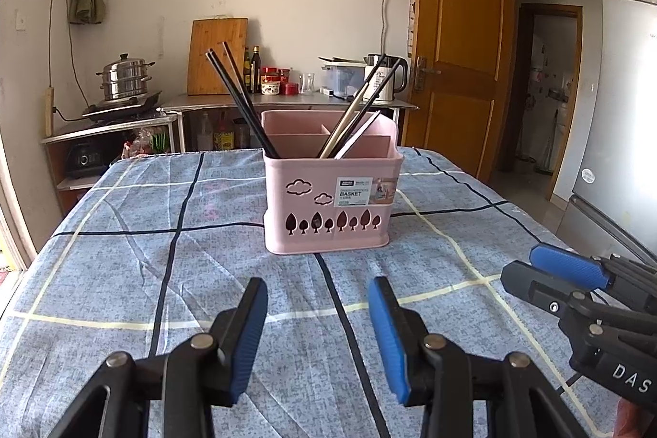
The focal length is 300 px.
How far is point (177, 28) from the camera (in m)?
1.273
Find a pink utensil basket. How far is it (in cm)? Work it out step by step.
Location: (324, 205)
Endpoints: (266, 182), (397, 179)
Size in the image = √((397 − 266)² + (182 − 179)²) = 131 px
True size ≈ 13.9 cm
Distance = focal length × true size / size in the image = 300 × 13.9 / 131 = 31.8 cm
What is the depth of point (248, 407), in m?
0.165
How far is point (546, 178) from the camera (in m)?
2.914
